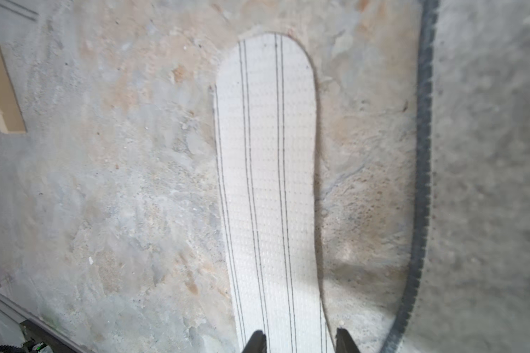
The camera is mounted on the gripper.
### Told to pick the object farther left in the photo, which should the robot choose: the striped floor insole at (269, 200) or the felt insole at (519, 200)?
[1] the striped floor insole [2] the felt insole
1

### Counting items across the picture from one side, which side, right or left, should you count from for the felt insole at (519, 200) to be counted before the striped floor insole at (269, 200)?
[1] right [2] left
1

